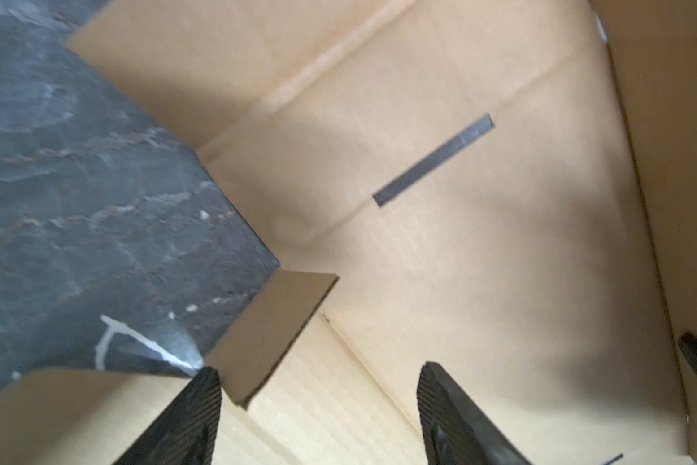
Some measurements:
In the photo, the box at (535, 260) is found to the right of the gripper.
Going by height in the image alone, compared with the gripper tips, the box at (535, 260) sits higher.
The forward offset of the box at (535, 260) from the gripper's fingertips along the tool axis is 5.6 cm.
